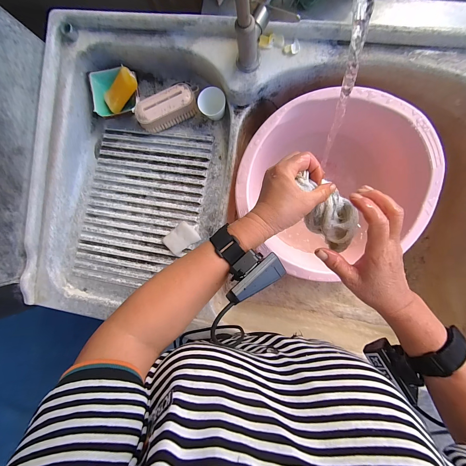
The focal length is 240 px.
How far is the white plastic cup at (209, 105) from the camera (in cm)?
46.7
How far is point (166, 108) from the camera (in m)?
0.46
